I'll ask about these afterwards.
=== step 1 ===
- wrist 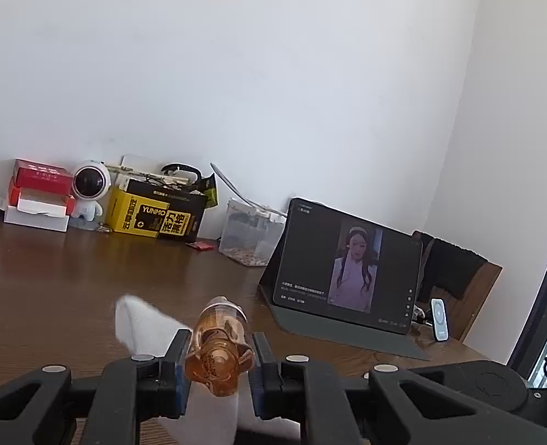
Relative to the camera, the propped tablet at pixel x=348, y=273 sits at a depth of 725 mm.
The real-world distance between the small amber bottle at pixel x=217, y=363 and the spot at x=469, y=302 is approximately 1417 mm.
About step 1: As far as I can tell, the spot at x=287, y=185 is 1126 mm from the camera.
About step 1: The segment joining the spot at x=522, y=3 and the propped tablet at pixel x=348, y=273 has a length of 1540 mm.
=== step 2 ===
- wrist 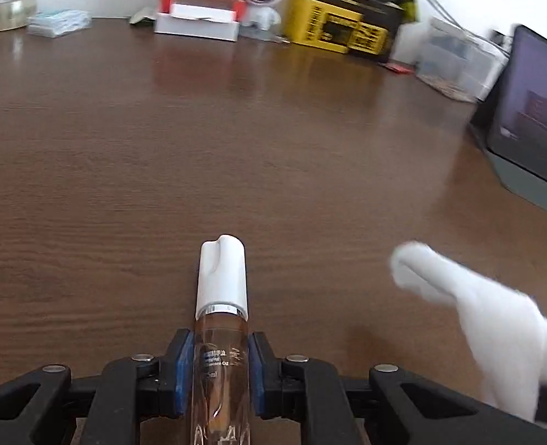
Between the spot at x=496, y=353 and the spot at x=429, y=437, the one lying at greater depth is the spot at x=496, y=353.
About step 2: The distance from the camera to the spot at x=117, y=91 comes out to 347 mm.
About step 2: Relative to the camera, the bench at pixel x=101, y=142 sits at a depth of 275 mm.
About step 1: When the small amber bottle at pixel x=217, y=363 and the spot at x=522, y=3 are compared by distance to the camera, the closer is the small amber bottle at pixel x=217, y=363.
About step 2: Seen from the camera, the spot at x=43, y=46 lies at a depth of 415 mm.
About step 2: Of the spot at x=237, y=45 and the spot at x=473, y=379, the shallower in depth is the spot at x=473, y=379.
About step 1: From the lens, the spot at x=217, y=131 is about 939 mm away.
